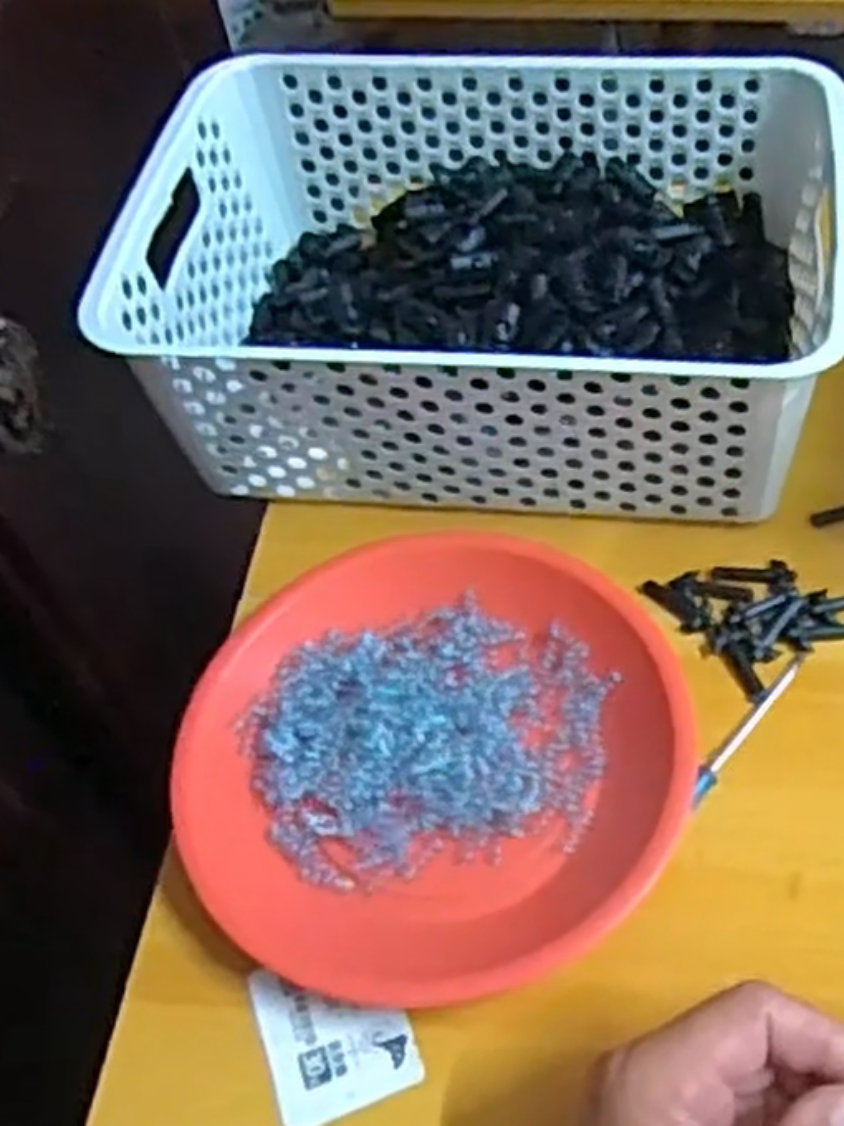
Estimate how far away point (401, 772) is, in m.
0.465
